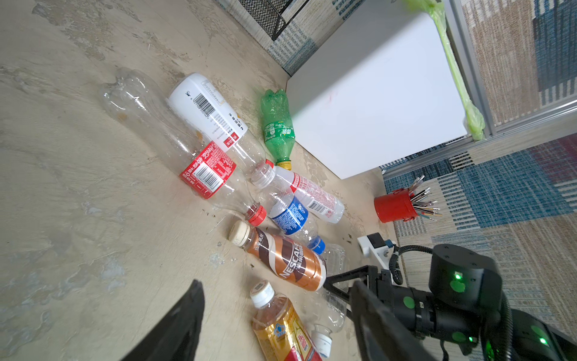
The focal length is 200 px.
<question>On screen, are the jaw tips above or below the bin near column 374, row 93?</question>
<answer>The jaw tips appear below the bin near column 374, row 93 in the frame.</answer>
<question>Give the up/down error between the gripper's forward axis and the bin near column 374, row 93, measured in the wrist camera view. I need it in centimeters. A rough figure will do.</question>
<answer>You need 5 cm up.</answer>
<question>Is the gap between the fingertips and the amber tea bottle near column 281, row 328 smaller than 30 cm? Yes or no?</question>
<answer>Yes</answer>
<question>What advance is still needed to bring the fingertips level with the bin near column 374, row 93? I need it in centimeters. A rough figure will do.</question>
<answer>Estimated 34 cm.</answer>
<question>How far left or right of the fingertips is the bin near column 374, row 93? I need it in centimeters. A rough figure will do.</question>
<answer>Estimate: 19 cm right.</answer>
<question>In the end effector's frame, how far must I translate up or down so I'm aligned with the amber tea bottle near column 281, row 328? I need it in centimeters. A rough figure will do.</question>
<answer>The gripper should go 18 cm down.</answer>
